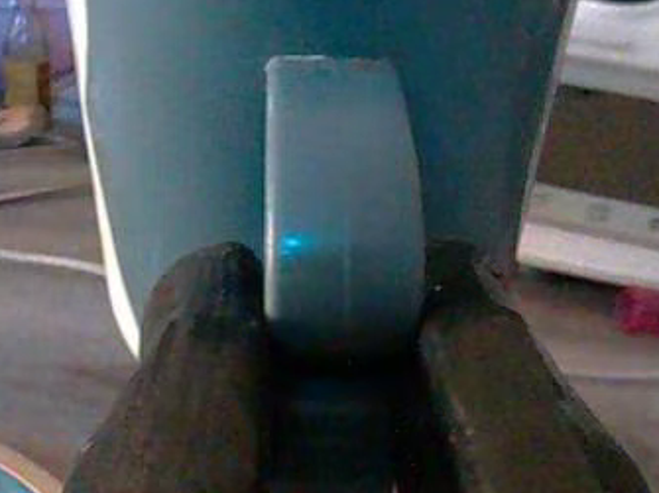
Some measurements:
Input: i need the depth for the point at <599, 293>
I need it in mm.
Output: 385 millimetres
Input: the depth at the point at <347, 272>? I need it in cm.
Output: 7.4 centimetres
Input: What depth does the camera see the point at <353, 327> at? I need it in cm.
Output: 7.5 centimetres
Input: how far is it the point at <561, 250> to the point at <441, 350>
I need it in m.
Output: 0.289 metres
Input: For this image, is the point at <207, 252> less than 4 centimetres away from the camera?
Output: no
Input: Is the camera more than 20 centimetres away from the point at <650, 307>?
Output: yes
